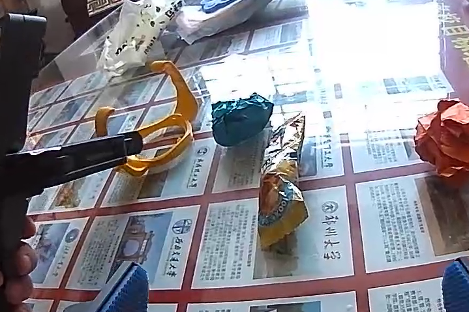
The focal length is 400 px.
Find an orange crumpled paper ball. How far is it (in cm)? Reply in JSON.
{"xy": [455, 141], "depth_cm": 23.4}
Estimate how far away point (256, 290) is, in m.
0.216
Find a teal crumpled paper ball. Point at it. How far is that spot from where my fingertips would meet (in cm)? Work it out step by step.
Where the fingertips would meet: pixel (295, 264), depth ≈ 12.9 cm
Teal crumpled paper ball: pixel (241, 118), depth ≈ 30.4 cm
Forward = object depth - fingertip depth = 30.4 - 12.9 = 17.5 cm
Right of the fingertips ≈ -4.0 cm
Down from the fingertips ≈ -6.4 cm
Straight-line distance = √(forward² + right² + down²) = √(17.5² + (-4.0)² + (-6.4)²) = 19.1 cm
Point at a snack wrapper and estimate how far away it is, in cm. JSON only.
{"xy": [282, 192], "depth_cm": 23.4}
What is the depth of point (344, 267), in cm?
21.6
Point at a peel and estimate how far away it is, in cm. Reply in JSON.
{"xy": [174, 122], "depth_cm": 36.6}
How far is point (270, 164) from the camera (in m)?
0.259
